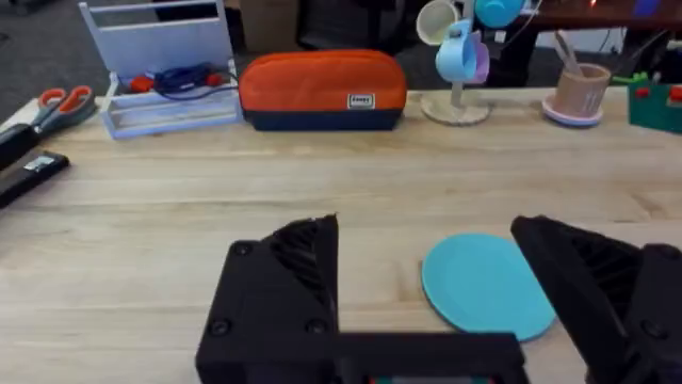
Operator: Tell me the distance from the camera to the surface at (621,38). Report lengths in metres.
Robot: The camera is 2.722 meters from the surface at (621,38).
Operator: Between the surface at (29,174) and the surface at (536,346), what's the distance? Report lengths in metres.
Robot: It's about 0.571 meters.
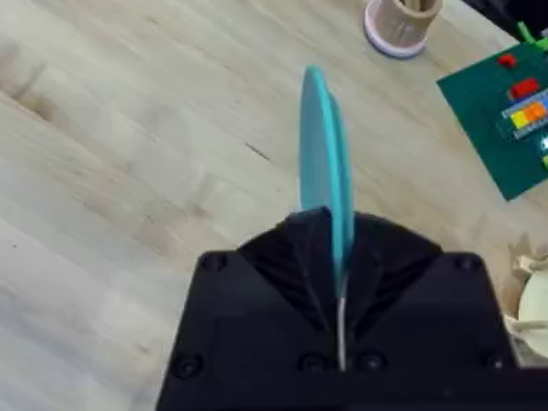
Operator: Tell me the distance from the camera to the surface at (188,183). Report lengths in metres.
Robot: The camera is 0.505 meters from the surface at (188,183).
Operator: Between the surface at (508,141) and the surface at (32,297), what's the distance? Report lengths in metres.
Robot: It's about 0.509 meters.
